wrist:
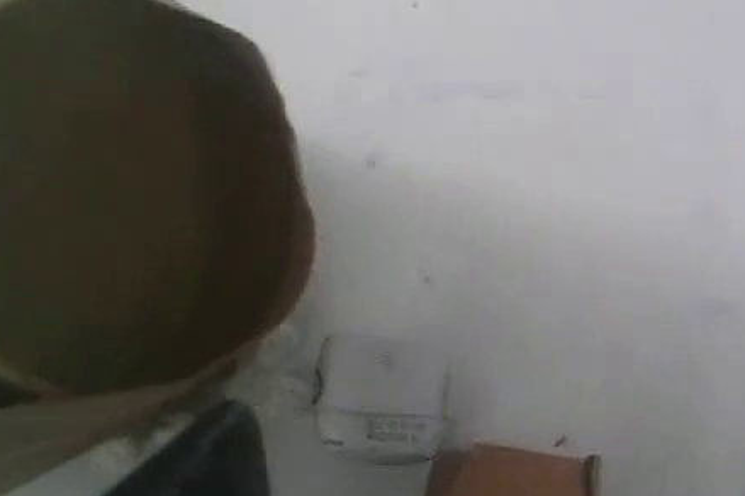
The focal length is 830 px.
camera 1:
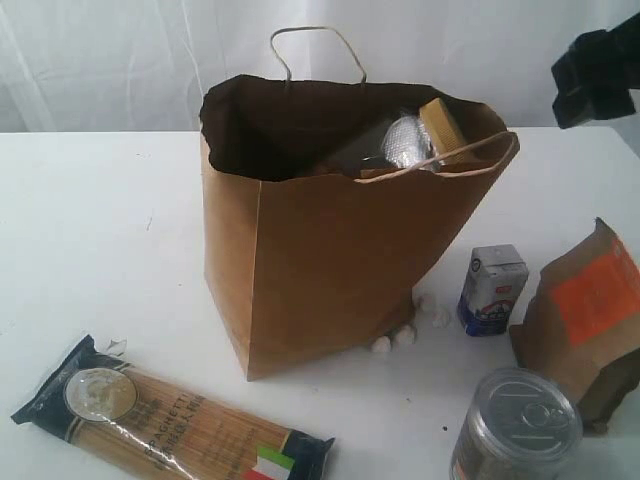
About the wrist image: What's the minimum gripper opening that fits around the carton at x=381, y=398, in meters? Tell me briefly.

Somewhere near 0.047 m.

